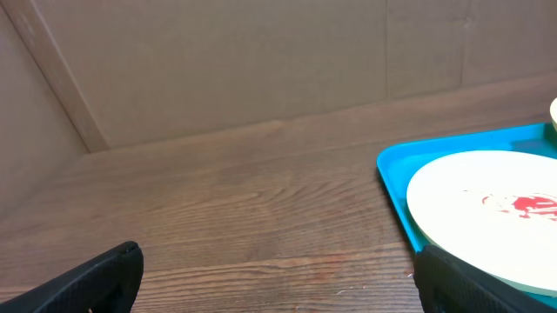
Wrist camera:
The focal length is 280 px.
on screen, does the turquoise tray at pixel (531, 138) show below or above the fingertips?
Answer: above
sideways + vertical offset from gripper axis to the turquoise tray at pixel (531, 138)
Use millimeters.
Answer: right by 339 mm, down by 71 mm
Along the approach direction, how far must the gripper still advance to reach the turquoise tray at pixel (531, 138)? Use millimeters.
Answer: 280 mm
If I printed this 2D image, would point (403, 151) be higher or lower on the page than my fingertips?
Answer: higher
